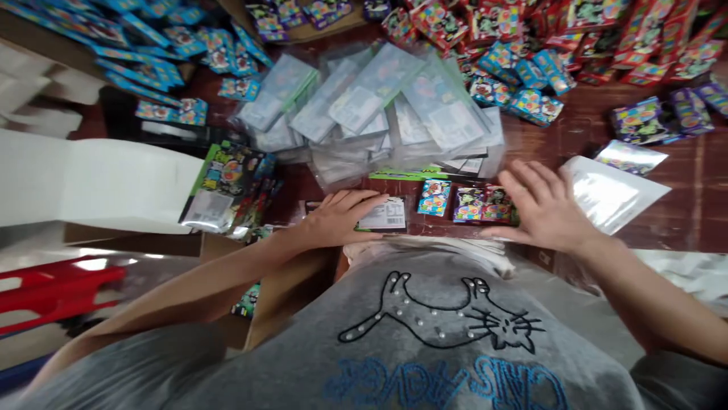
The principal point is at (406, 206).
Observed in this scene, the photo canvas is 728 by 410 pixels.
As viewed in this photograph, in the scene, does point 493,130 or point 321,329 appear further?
point 493,130

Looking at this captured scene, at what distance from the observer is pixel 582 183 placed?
0.291 meters

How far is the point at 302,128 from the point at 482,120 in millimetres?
318

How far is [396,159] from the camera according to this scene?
325mm

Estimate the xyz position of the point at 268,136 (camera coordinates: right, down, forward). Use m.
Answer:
(-0.272, -0.183, 0.362)

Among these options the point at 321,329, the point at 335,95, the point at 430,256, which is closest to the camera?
the point at 321,329

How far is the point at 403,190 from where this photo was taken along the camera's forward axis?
0.341 m

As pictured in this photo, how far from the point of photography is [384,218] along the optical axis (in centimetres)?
32.0

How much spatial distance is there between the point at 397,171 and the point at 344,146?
0.358 ft

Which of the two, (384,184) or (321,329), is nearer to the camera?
(321,329)

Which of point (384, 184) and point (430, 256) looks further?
point (384, 184)

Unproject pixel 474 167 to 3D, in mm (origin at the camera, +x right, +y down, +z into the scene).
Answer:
(116, -89, 311)

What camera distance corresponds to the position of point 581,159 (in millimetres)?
280

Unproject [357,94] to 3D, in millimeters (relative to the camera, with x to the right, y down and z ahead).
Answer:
(-82, -249, 308)

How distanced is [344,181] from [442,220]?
20.9cm

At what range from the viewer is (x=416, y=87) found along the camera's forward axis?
297 mm

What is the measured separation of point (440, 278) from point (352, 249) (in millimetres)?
240

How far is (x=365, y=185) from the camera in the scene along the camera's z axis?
34.7 cm

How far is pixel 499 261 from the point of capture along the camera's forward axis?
13.80 inches

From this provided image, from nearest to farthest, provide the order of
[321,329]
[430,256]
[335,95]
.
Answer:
[321,329], [430,256], [335,95]

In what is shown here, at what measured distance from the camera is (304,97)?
34.7cm

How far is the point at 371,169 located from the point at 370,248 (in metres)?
0.203

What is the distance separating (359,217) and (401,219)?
0.071m
